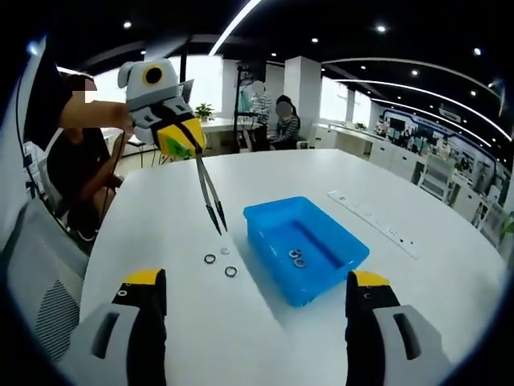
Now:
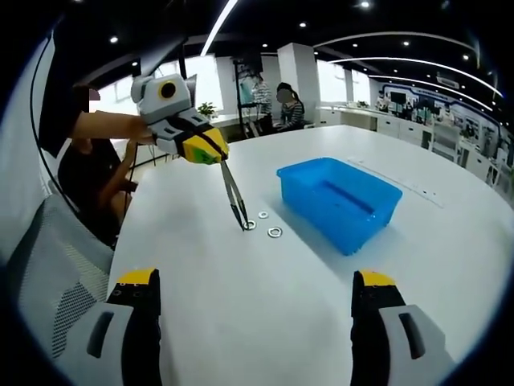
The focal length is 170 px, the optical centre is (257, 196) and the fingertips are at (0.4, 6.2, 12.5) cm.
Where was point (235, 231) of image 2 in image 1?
[197, 260]
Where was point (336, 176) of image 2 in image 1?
[307, 218]
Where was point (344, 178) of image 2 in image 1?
[315, 222]
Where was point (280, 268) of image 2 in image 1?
[228, 309]
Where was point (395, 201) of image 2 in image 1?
[361, 258]
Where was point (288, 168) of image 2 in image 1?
[256, 207]
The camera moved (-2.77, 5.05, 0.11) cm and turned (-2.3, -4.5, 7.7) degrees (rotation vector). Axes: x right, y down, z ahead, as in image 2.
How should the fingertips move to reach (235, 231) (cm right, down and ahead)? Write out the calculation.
Same point in image 1: (197, 260)
Lens distortion: too large to triangulate
Depth ~ 23.3 cm
Right of the camera = (x - centre x) * depth / focal length = (235 - 257) * 23.3 / 170 = -3.0 cm
Down from the camera = (y - centre y) * depth / focal length = (231 - 196) * 23.3 / 170 = 4.8 cm
Offset = (right, down, depth) - fingertips = (-3.0, 4.8, 23.3) - (0.4, 6.2, 12.5) = (-3.4, -1.4, 10.8) cm
If I closed now, would that point be between the fingertips? no
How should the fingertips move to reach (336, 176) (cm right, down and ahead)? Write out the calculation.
Same point in image 1: (307, 218)
Lens distortion: too large to triangulate
Depth ~ 29.2 cm
Right of the camera ~ 14.6 cm
Down from the camera ~ -3.7 cm
Offset = (right, down, depth) - fingertips = (14.6, -3.7, 29.2) - (0.4, 6.2, 12.5) = (14.2, -9.9, 16.7) cm
If I closed now, would that point be between the fingertips? no
